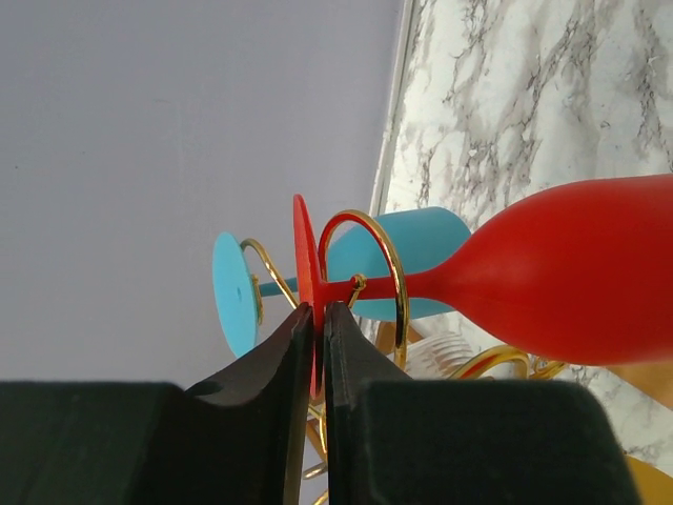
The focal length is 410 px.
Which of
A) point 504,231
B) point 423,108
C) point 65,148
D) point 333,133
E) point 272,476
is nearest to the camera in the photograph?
point 272,476

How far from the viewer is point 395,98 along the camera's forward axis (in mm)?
610

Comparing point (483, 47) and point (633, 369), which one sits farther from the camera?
point (483, 47)

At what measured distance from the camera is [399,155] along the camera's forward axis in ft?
2.028

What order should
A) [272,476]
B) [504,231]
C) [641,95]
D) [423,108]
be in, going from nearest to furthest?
[272,476]
[504,231]
[641,95]
[423,108]

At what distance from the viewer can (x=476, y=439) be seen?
31 millimetres

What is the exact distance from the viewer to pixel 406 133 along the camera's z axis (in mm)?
599

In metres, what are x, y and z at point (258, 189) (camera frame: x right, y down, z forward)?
(-0.116, -0.096, 0.582)

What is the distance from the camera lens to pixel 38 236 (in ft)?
1.510

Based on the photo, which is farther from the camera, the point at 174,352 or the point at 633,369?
the point at 174,352

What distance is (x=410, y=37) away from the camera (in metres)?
0.567

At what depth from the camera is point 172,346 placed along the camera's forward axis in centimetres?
61.1

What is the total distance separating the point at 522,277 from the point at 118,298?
1.733 ft

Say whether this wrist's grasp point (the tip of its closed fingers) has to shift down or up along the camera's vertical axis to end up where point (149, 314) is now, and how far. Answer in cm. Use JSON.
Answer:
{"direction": "down", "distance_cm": 5.9}

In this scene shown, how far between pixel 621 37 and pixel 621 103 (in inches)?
2.20

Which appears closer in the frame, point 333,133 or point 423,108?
point 423,108

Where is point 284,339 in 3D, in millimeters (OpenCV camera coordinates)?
(-14, 21, 105)

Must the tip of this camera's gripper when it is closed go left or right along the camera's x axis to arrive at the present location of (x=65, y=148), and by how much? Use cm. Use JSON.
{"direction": "left", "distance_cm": 29.0}

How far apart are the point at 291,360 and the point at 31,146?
1.549 feet

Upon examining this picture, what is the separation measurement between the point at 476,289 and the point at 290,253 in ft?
1.671

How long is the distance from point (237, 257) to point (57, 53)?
35.1 cm

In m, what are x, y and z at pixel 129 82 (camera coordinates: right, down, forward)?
(-0.231, -0.192, 0.448)

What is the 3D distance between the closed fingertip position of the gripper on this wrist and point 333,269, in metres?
0.123

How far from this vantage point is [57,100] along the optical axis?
421 millimetres

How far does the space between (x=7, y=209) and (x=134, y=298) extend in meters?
0.174

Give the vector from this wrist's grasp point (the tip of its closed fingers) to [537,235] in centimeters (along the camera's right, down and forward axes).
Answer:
(8.2, -2.7, 0.6)

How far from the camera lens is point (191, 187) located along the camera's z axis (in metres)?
0.531
